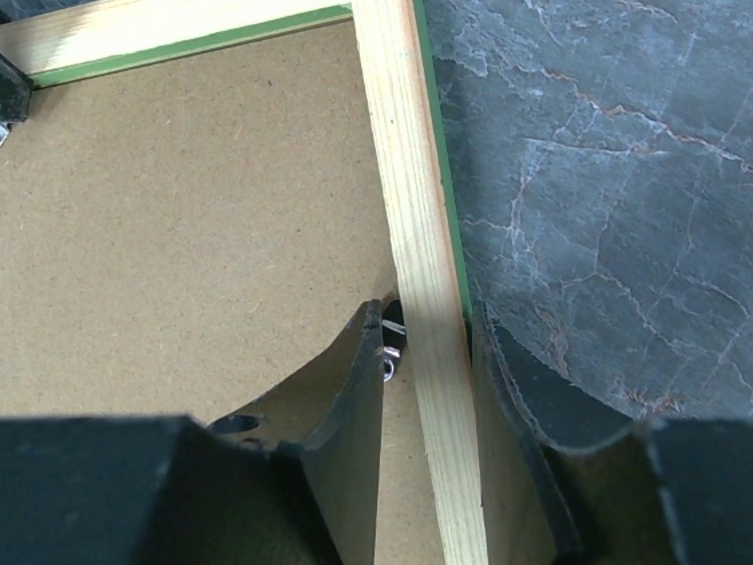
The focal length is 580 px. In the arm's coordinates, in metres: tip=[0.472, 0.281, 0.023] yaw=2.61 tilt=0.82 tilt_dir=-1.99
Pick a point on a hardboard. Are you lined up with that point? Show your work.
Hardboard: pixel (129, 263)
Spot straight below the gripper: (431, 312)
Offset right in the image ≈ -0.087 m
Offset up in the image ≈ 0.012 m
Image right, in the arm's axes = (cos(yaw), sin(yaw)) = (cos(2.61), sin(2.61)) = (-0.862, 0.507)
Image up, in the arm's axes = (-sin(yaw), cos(yaw)) = (-0.507, -0.862)
Move = offset right × image right + offset up × image up = -0.087 × (-0.862, 0.507) + 0.012 × (-0.507, -0.862) = (0.069, -0.054) m
New position = tip + move = (0.472, 0.281) + (0.069, -0.054) = (0.541, 0.227) m
Length of the move = √(0.069² + (-0.054)²) = 0.088 m
Lined up (within 0.02 m)? 0.088 ≥ 0.02, so no
